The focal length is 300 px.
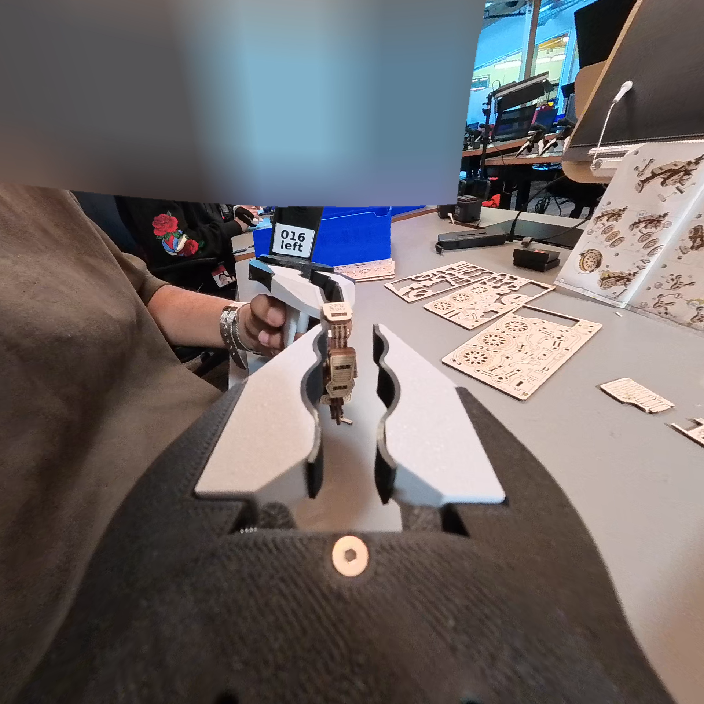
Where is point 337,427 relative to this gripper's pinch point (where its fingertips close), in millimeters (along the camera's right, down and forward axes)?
(-14, 84, 119)

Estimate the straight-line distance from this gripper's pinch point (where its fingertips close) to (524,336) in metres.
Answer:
0.269

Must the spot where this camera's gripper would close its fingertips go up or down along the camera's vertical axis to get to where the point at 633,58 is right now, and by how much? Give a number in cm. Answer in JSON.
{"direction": "up", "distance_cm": 34.7}

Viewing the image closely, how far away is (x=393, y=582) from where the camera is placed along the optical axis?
0.047 metres

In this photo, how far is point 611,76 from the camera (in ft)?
1.257

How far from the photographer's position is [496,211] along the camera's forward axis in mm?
839

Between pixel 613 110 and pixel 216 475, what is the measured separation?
0.586m

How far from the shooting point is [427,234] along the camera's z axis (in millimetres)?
752

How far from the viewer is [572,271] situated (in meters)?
0.392

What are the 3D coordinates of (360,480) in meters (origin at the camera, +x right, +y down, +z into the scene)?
(0.007, 0.097, 0.225)

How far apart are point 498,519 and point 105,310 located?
233mm

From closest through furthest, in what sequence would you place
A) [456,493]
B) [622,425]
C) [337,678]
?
[337,678]
[456,493]
[622,425]

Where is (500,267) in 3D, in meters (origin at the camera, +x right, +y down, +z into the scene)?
(0.255, -0.145, 0.509)

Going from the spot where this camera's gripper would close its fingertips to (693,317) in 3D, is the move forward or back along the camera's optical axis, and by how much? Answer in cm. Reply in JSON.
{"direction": "forward", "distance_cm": 14.7}

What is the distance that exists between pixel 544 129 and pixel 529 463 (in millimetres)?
2518

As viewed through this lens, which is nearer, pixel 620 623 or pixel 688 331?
pixel 620 623

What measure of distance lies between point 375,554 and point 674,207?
45.9 centimetres

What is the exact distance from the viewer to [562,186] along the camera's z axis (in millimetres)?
1981

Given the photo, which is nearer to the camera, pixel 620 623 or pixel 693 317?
pixel 620 623

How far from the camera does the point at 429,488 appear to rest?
0.065 meters

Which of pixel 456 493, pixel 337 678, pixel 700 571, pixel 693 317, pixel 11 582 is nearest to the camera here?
pixel 337 678

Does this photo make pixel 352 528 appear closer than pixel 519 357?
Yes

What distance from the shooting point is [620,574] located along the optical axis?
0.156m

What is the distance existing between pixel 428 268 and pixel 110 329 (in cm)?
50.0

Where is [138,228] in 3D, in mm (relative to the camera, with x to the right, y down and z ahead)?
(-703, -406, 973)

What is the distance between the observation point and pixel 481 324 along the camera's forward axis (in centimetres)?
37.3

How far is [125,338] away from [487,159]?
8.733 feet
